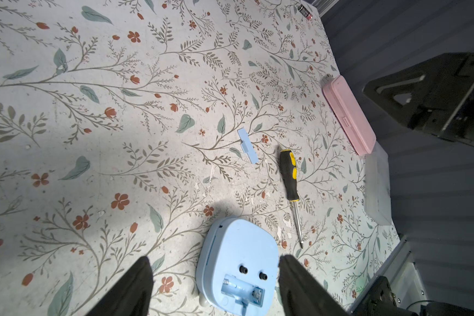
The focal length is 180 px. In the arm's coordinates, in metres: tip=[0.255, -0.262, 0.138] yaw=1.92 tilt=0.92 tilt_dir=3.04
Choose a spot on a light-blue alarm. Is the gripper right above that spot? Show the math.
Light-blue alarm: at (236, 270)
Going straight down, the gripper lands at: (156, 246)
Offset right in the image ≈ 0.078 m
Offset up in the image ≈ -0.023 m
Image right, in the arm's axes = (cos(yaw), sin(yaw)) = (cos(1.92), sin(1.92)) = (-0.342, 0.940)
Image up, in the arm's axes = (-sin(yaw), cos(yaw)) = (-0.940, -0.342)
Move = offset right × image right + offset up × image up = 0.078 × (-0.342, 0.940) + (-0.023) × (-0.940, -0.342) = (-0.005, 0.081) m
New position = tip + move = (0.255, -0.262) + (-0.005, 0.081) = (0.250, -0.181) m
Length of the move = √((-0.005)² + 0.081²) = 0.081 m
Lined up (within 0.02 m)? 0.081 ≥ 0.02, so no
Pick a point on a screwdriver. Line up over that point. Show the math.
Screwdriver: at (287, 160)
Going straight down, the gripper lands at: (156, 246)
Offset right in the image ≈ 0.199 m
Offset up in the image ≈ 0.116 m
Image right, in the arm's axes = (cos(yaw), sin(yaw)) = (cos(1.92), sin(1.92)) = (-0.342, 0.940)
Image up, in the arm's axes = (-sin(yaw), cos(yaw)) = (-0.940, -0.342)
Move = offset right × image right + offset up × image up = 0.199 × (-0.342, 0.940) + 0.116 × (-0.940, -0.342) = (-0.177, 0.147) m
New position = tip + move = (0.255, -0.262) + (-0.177, 0.147) = (0.078, -0.115) m
Length of the move = √((-0.177)² + 0.147²) = 0.230 m
Lined up before the move (within 0.02 m)? 0.230 ≥ 0.02, so no
